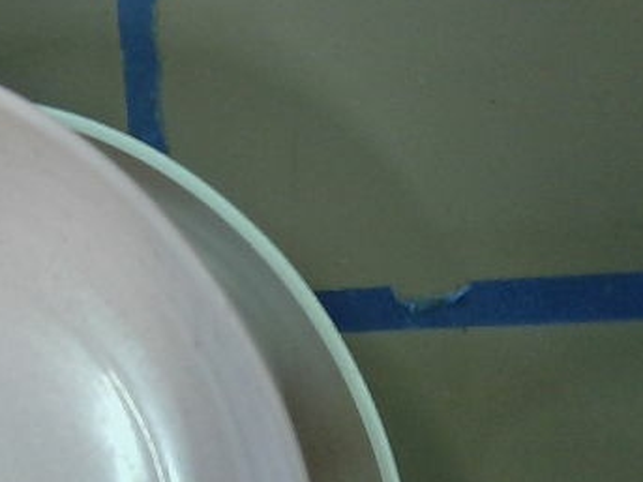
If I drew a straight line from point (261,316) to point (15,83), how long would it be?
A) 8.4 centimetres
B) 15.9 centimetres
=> A) 8.4 centimetres
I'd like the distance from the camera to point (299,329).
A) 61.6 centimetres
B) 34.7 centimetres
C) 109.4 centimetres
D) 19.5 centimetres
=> D) 19.5 centimetres
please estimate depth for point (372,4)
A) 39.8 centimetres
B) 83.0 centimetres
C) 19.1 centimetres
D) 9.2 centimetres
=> C) 19.1 centimetres
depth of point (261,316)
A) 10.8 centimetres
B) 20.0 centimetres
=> B) 20.0 centimetres
